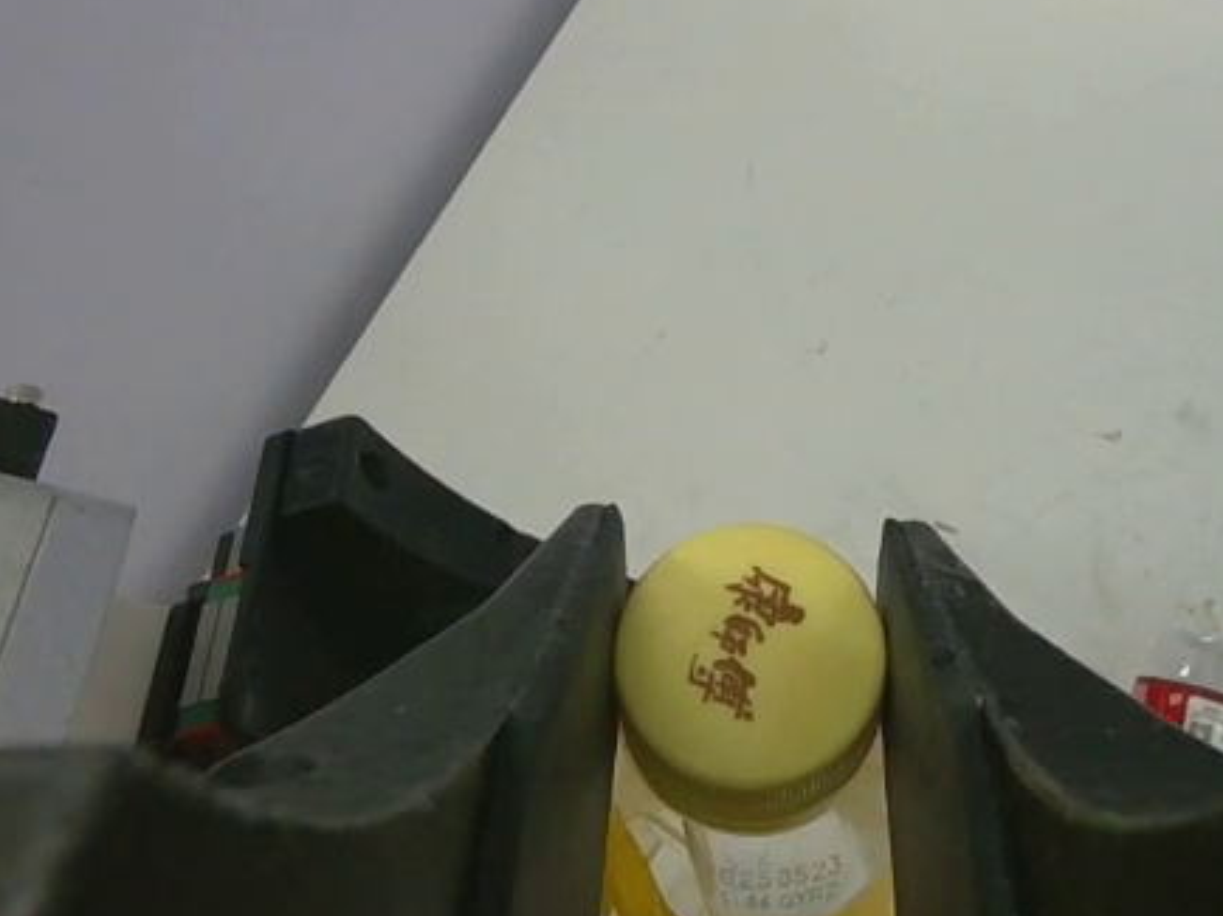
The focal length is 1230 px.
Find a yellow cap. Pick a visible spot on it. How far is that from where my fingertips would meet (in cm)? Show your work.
Where the fingertips would meet: at (749, 531), depth ≈ 14.9 cm
Yellow cap: at (745, 624), depth ≈ 13.2 cm
Forward = object depth − fingertip depth = 13.2 − 14.9 = -1.7 cm
Right of the fingertips ≈ 0.0 cm
Down from the fingertips ≈ 0.8 cm
Total distance = √(forward² + right² + down²) = √((-1.7)² + 0.0² + 0.8²) = 1.9 cm
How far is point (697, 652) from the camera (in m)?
0.130
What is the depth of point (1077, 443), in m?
0.599
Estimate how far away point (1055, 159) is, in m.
0.680
